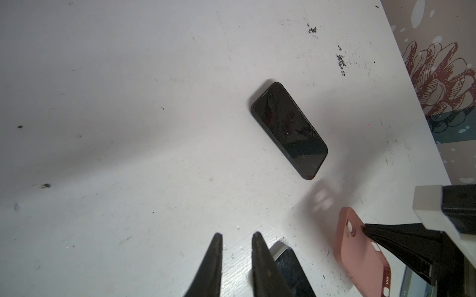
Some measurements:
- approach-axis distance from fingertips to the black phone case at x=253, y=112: 7.0 in.
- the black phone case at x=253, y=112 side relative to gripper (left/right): Right.
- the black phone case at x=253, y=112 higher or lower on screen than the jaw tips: Higher.
